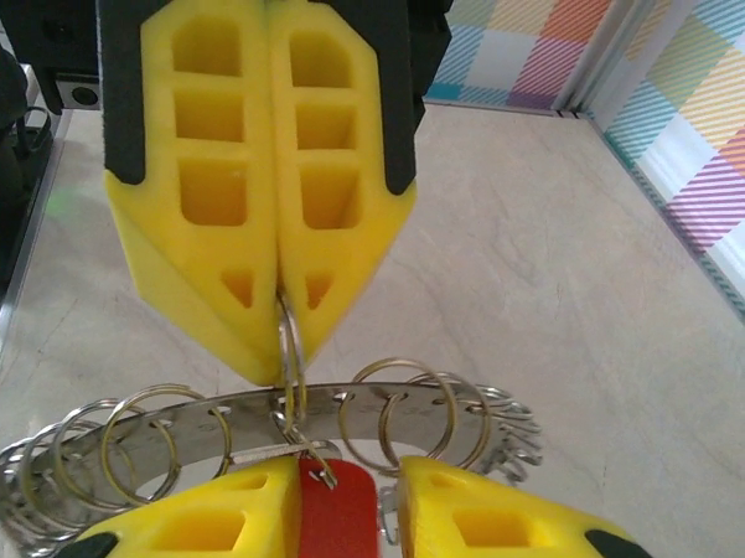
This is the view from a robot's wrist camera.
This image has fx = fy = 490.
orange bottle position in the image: Orange bottle not found.
pixel of the red key: 336,536
